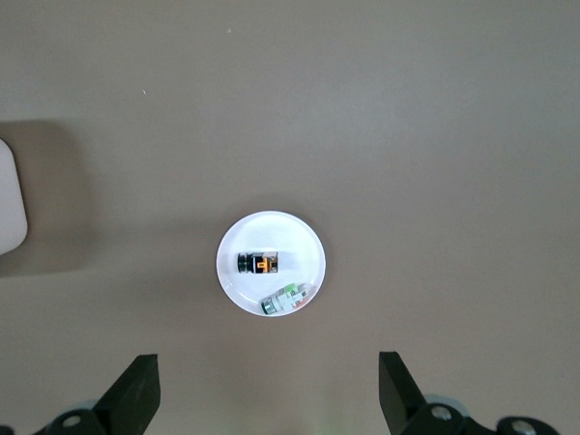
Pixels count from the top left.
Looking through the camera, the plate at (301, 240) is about 64 cm away.
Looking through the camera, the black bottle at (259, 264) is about 62 cm away.
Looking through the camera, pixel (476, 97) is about 61 cm away.
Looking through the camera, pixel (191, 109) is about 61 cm away.
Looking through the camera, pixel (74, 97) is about 61 cm away.
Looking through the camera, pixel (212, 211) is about 64 cm away.
